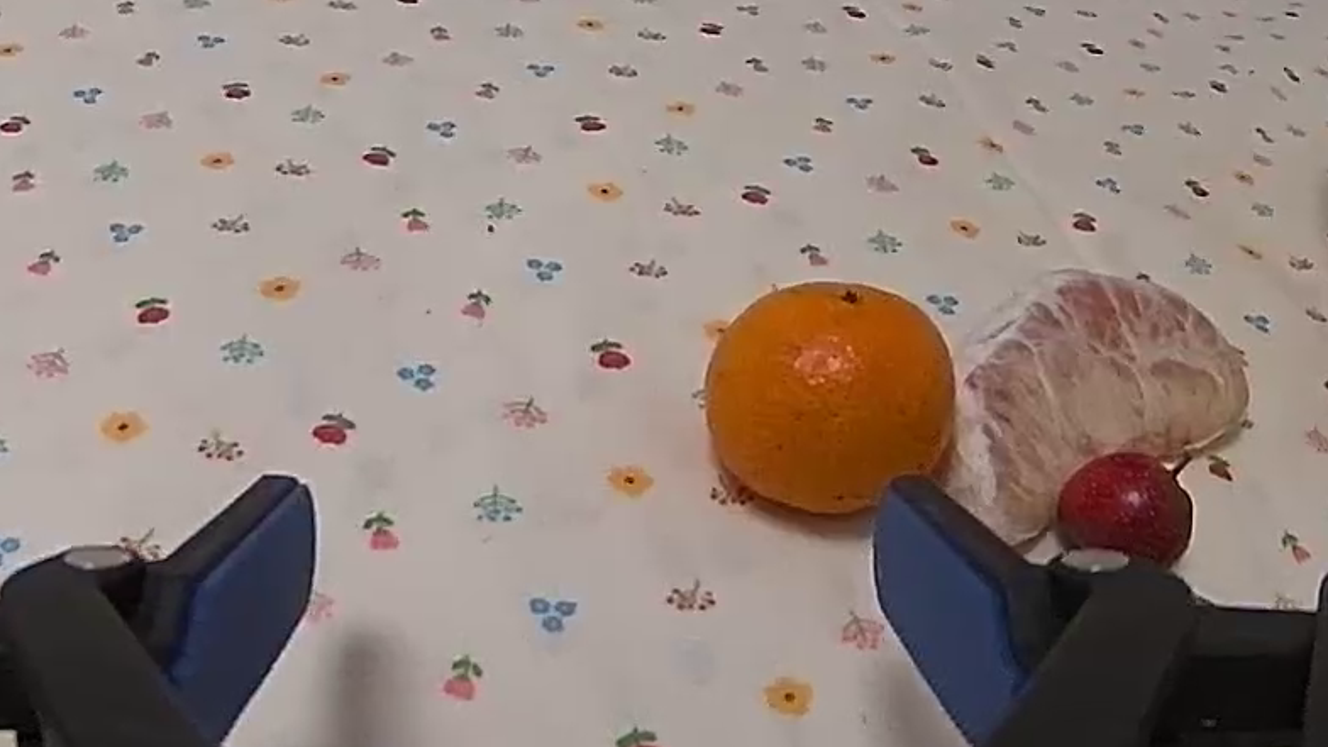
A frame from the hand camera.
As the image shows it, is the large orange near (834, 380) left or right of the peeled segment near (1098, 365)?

left

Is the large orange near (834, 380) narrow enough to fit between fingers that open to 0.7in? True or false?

False.

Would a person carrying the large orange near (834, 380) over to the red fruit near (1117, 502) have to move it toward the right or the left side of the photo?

right

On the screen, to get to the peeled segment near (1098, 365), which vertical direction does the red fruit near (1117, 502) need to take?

up

